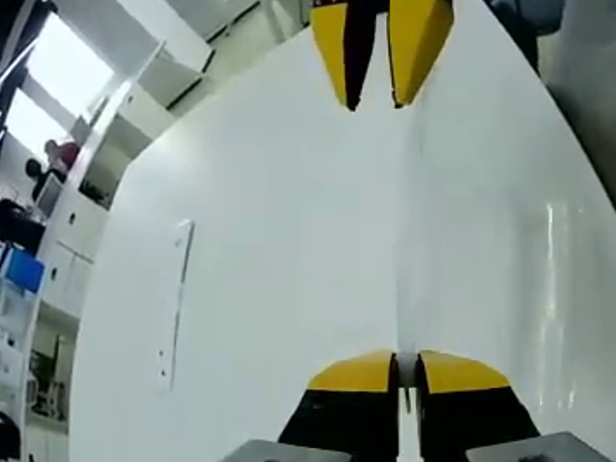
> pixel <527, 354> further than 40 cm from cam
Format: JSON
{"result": false}
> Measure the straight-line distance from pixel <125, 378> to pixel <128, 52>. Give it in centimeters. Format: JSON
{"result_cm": 456.8}
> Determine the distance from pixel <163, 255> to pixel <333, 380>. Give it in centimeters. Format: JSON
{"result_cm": 66.0}
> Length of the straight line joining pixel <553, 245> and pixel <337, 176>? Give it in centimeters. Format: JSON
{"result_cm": 27.4}
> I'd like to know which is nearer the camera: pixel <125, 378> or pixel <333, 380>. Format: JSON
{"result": "pixel <333, 380>"}
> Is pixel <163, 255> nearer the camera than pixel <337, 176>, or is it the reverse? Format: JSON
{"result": "pixel <337, 176>"}
